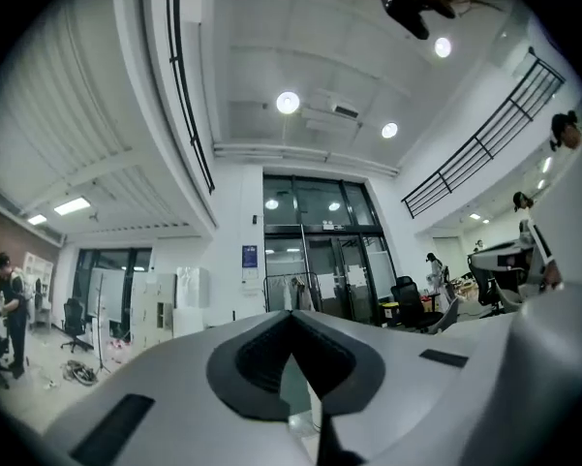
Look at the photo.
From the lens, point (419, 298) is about 1.762 m away.
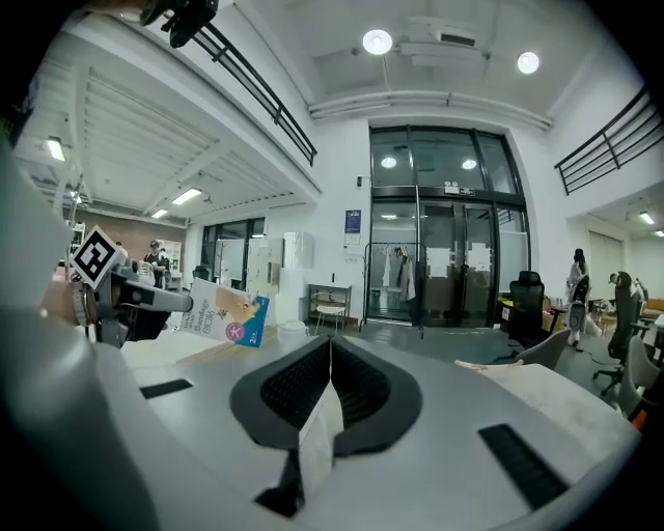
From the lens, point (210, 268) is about 4.443 m away.
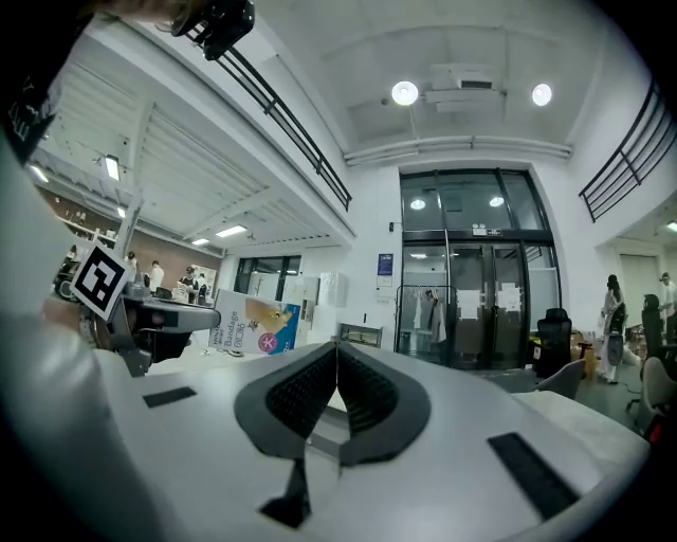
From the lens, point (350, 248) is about 3.458 m away.
